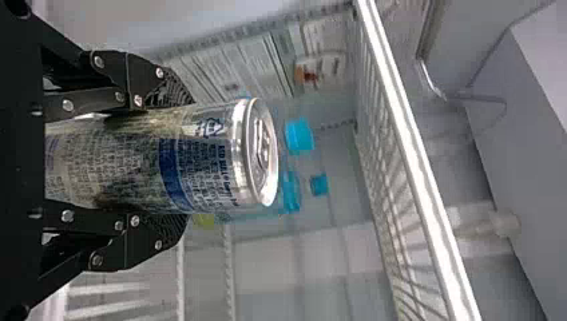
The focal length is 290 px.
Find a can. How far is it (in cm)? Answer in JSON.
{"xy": [183, 159], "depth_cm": 12.5}
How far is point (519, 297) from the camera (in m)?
0.433
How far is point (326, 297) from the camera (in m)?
0.498
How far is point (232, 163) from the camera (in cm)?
12.2
